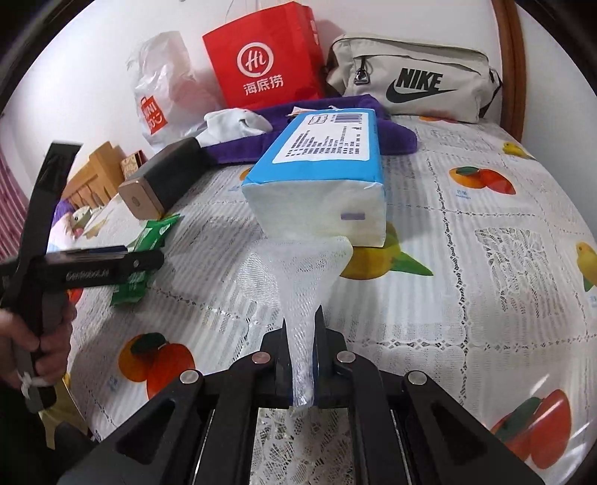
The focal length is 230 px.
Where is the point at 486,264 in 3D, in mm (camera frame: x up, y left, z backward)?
(-8, -125, -121)

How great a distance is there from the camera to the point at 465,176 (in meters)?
0.19

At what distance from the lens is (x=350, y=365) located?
0.234 feet

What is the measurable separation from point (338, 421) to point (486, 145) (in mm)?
389

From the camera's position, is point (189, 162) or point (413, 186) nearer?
point (413, 186)

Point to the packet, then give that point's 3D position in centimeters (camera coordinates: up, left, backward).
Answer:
[154, 234], at (2.2, 17.1, -22.4)

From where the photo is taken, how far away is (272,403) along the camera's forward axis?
0.06m

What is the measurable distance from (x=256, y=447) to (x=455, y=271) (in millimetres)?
153

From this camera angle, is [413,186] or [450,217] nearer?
[450,217]

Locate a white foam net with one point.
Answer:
(298,269)

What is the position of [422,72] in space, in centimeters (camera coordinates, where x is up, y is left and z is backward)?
(33.0, -21.8, -27.9)

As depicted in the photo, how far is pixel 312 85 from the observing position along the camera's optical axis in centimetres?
37.8

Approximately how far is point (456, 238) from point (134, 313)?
27.0cm

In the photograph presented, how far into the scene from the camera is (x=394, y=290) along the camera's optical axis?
0.420 feet

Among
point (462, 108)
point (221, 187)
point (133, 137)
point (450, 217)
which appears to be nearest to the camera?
point (450, 217)

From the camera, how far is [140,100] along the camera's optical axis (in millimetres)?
369

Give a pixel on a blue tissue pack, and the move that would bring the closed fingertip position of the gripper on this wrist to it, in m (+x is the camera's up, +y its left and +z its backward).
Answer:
[324, 164], offset (0.090, -0.012, -0.003)

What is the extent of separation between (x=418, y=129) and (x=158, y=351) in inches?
16.87

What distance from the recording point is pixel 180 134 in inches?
17.77

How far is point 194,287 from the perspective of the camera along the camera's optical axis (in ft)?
0.54
